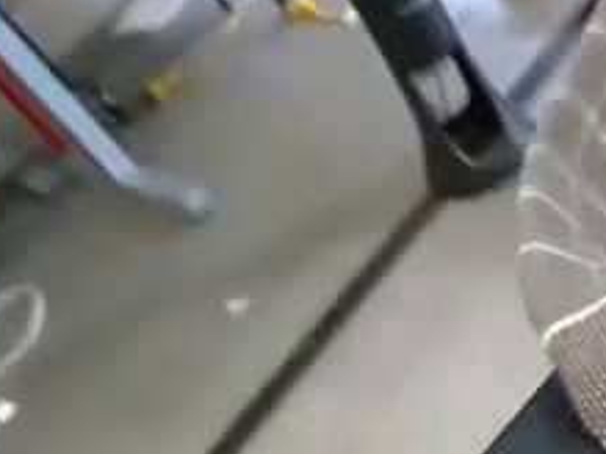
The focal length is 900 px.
What's the range from the camera to pixel (95, 347)? (in metres) 2.09
Work out which of pixel (383, 303) and pixel (17, 364) is closer to the camera. pixel (383, 303)
Estimate the distance from the camera to pixel (424, 181). (in metres) 1.87
depth of pixel (184, 447)
(in metres) 1.68
Estimate depth: pixel (438, 286). (in metres) 1.62
Estimate how far from the lens pixel (361, 275) is. (in metres) 1.76
